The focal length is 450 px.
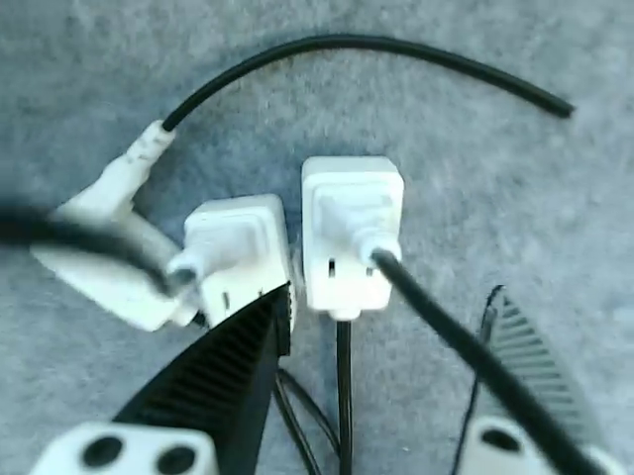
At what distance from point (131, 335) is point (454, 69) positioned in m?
0.165

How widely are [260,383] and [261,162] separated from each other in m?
0.083

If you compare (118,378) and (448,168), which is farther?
(118,378)

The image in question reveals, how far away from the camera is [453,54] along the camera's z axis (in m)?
0.137

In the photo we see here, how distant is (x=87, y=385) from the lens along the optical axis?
0.208 meters

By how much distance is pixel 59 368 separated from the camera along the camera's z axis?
0.206m

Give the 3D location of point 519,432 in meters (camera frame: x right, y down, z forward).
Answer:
(0.034, 0.033, 0.076)

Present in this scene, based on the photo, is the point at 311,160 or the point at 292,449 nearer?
the point at 311,160

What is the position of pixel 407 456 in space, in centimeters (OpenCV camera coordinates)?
(4.2, 9.9, 20.6)

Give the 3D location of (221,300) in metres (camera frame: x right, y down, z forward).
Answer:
(-0.033, 0.021, 0.155)

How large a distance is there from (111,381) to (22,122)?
0.383 ft

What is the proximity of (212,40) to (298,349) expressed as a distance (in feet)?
0.403

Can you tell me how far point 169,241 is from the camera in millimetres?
168

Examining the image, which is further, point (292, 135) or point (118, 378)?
point (118, 378)

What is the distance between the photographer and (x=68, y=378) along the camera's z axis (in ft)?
0.683

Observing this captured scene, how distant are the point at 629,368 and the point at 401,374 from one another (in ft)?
0.287

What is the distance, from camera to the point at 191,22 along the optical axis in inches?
5.64

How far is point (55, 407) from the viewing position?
0.215m

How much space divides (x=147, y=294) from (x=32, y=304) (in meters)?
0.077

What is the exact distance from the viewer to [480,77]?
14.0 centimetres

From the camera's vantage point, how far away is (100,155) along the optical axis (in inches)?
6.50
